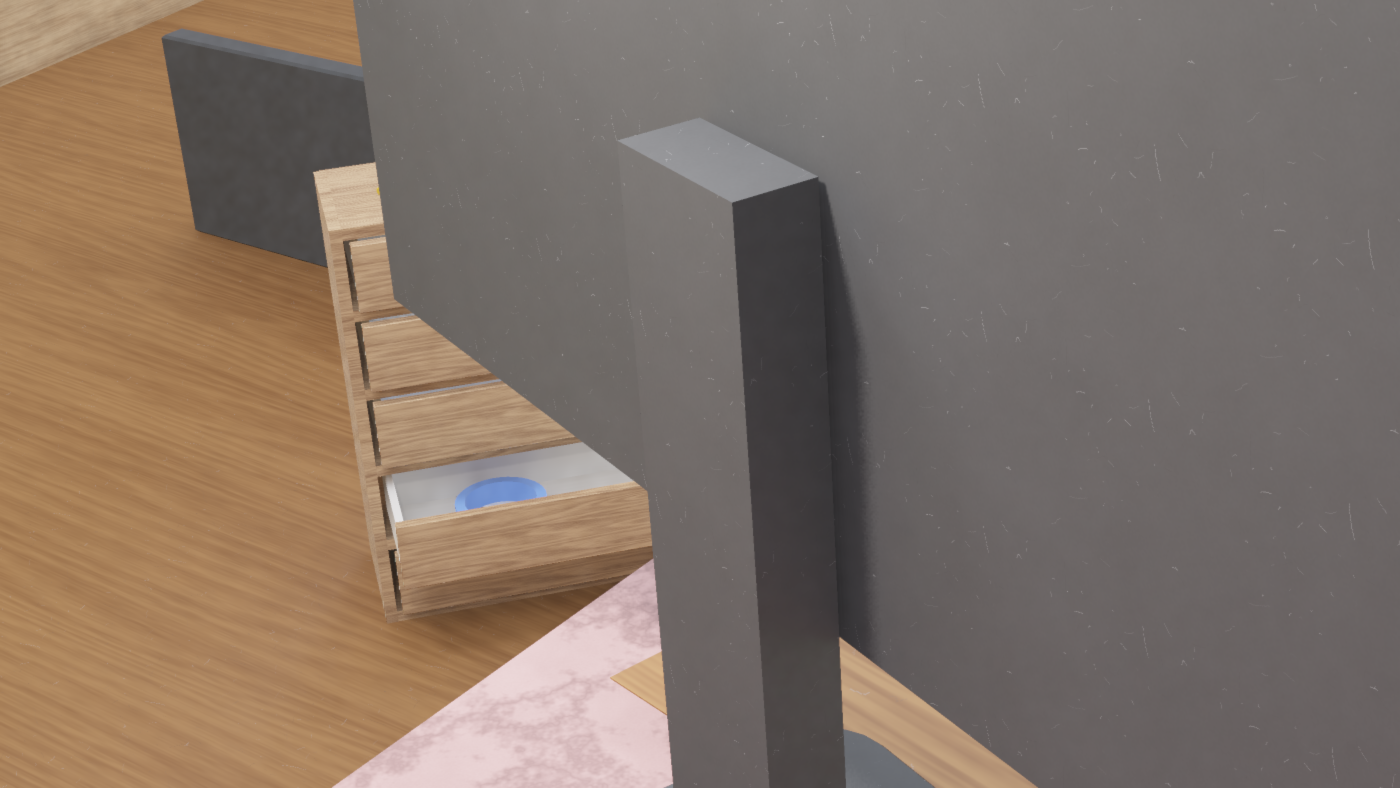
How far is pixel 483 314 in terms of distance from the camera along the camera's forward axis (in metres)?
0.779

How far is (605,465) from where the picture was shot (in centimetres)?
252.9

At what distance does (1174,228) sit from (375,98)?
0.410 meters

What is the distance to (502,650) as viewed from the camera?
95.09 inches

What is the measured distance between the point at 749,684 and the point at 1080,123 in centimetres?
21.0

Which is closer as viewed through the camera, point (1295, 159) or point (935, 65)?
point (1295, 159)

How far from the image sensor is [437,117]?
30.08 inches

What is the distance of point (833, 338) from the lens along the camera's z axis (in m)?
0.585

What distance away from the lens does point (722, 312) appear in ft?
1.887

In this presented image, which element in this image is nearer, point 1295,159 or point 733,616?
point 1295,159

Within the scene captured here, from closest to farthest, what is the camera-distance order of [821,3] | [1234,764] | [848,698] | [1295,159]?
[1295,159], [1234,764], [821,3], [848,698]

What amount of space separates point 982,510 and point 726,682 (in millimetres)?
117

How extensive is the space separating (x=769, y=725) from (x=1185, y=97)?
243mm

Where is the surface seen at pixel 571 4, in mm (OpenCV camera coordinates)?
(-36, -110, 656)

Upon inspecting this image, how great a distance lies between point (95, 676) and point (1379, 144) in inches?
85.74

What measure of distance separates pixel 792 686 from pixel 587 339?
0.472 feet

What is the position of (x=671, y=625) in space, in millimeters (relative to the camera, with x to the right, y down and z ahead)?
(-8, 65, 657)

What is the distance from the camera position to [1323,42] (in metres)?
0.409

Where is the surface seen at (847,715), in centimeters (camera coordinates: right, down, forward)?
(5.4, 11.7, 84.7)

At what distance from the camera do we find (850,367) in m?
0.582

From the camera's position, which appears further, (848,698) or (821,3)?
(848,698)

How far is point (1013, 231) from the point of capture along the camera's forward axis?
19.91 inches

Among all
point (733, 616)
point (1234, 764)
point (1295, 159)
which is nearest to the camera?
point (1295, 159)
